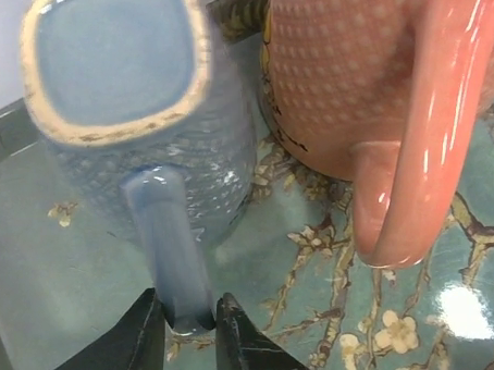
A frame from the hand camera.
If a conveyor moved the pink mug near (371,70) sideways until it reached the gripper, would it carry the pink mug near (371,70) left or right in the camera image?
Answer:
Left
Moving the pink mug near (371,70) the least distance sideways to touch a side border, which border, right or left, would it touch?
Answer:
Right
